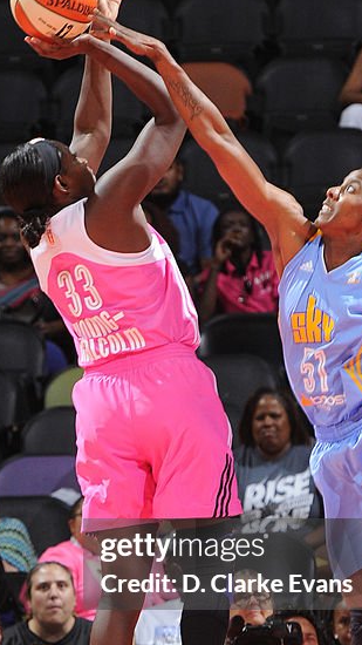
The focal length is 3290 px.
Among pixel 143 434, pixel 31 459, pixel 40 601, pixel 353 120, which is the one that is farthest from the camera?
pixel 353 120

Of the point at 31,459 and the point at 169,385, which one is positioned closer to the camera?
the point at 169,385

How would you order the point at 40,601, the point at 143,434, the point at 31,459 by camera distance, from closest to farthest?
the point at 143,434
the point at 40,601
the point at 31,459

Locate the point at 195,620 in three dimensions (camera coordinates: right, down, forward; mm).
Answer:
(40, 853, 9397)

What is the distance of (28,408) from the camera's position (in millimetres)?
15866

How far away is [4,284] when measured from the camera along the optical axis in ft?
55.1

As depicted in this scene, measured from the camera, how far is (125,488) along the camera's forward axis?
30.9 ft

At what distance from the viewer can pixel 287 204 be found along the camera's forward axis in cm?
981

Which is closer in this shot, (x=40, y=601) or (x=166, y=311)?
(x=166, y=311)

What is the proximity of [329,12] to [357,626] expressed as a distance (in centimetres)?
1102

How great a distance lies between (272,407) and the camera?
1208cm

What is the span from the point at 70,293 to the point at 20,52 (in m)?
11.3

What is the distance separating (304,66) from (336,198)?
962 centimetres

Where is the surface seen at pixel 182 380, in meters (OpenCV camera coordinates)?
(0.00, 0.17, 9.45)

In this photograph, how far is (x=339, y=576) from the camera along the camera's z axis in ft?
31.1

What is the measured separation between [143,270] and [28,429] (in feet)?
17.8

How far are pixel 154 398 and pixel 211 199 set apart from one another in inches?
332

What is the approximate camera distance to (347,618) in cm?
1170

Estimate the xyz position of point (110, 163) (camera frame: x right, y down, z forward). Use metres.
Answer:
(-0.34, -0.76, 15.80)

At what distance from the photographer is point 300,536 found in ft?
35.0

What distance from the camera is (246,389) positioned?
13.7 m

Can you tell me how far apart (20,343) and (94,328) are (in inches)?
261

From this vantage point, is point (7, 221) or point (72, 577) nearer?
point (72, 577)
